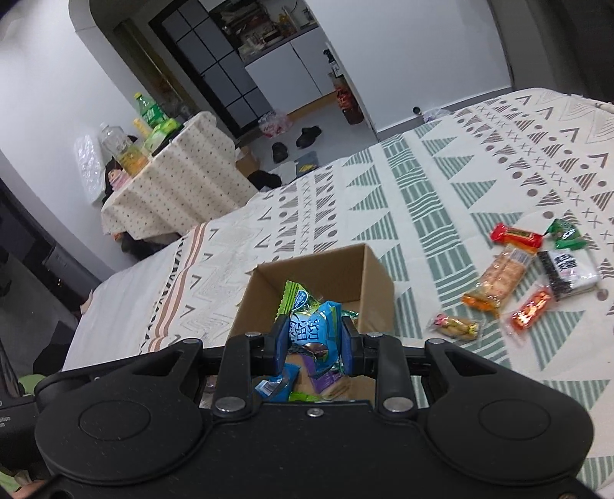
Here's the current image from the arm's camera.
Is it the blue snack packet at pixel [317, 326] or the red packet at pixel [532, 309] that's farther from the camera?

From the camera's viewpoint, the farther of the blue snack packet at pixel [317, 326] and the red packet at pixel [532, 309] is the red packet.

Report the point-to-point distance between the point at [488, 435] and the point at [159, 124]. I need it in millimeters.

Taking depth into account, the point at [488, 435] and the point at [159, 124] are 1131mm apart.

What's the depth to the orange cracker pack at pixel [499, 278]? I need it in millimeters.

The distance from the camera to the orange cracker pack at pixel [499, 278] comes out to 258mm.

How far off is the green packet at pixel [299, 298] from whoever took this picture? I need it in millimeters.

The estimated depth of the green packet at pixel [299, 298] from the camera is 146mm.

Looking at this photo, what's the depth of the point at [217, 285]? I need it in millimeters.

The point at [217, 285] sits 585mm from the camera.

distance from the green packet at pixel [299, 298] to the red bar at pixel [516, 236]? I need it in millimeters.

The 3D distance between the green packet at pixel [299, 298] and the red bar at pixel [516, 236] comes to 292mm.

